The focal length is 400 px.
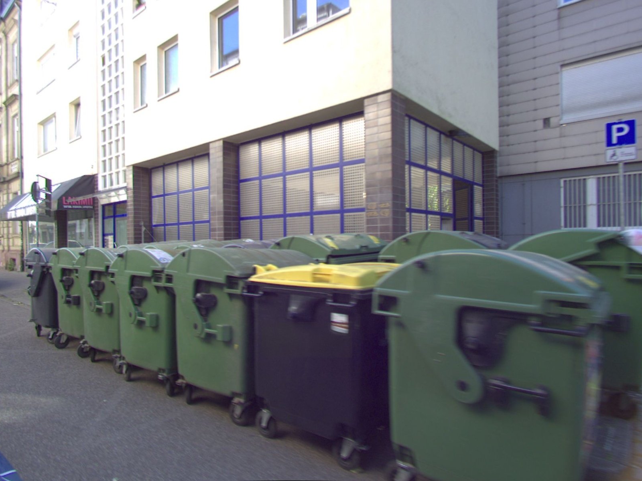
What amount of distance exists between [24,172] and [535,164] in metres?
21.1

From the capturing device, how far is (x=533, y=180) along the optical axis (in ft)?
35.3

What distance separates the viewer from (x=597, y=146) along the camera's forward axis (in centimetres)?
990

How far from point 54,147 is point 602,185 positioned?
19.2 metres

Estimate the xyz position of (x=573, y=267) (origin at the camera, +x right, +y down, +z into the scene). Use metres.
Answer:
(1.10, 0.11, 1.83)

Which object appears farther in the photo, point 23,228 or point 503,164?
point 23,228

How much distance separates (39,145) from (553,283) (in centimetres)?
2099

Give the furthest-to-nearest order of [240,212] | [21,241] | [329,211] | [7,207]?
1. [21,241]
2. [7,207]
3. [240,212]
4. [329,211]

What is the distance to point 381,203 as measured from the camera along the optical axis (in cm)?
663

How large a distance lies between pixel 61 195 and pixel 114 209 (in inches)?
66.7

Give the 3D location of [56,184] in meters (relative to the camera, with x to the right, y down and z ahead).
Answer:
(-10.50, -2.14, 15.18)

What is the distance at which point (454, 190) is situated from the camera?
9.34 meters

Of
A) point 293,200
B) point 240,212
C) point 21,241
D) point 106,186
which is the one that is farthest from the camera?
point 21,241

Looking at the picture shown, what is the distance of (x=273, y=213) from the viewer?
8778mm

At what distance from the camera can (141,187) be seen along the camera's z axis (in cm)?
1191

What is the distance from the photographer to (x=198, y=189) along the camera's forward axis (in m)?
10.6

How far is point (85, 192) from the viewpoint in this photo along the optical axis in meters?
13.2

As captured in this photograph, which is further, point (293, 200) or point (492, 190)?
point (492, 190)

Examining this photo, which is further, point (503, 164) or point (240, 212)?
point (503, 164)

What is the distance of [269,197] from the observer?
348 inches

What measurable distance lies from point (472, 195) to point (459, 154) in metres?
1.42

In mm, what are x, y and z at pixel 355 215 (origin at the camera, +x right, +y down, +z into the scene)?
(624, -458, 7468)

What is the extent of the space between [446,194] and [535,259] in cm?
740
